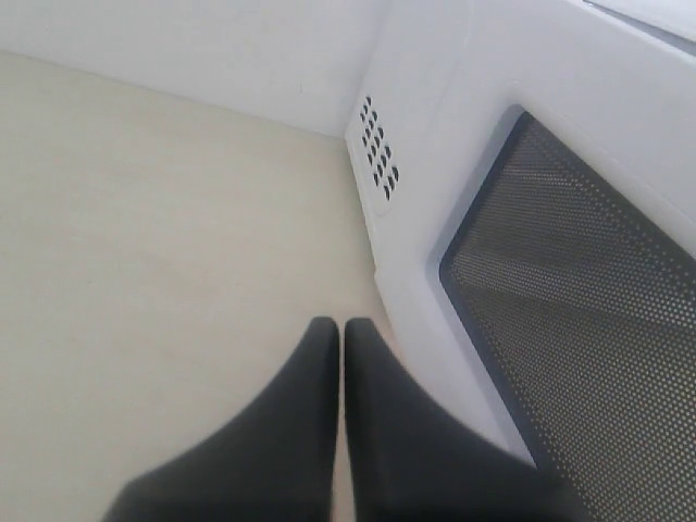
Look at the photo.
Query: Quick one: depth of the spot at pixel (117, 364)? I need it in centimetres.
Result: Around 29.8 centimetres.
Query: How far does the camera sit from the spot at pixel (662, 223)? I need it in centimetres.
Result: Around 20.3 centimetres.
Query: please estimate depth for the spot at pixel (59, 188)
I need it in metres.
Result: Around 0.409 metres.
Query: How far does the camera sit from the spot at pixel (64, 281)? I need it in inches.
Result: Around 13.2 inches.
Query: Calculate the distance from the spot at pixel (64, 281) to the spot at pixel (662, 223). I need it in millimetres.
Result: Around 324 millimetres.
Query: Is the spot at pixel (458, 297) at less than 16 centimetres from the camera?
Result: No.
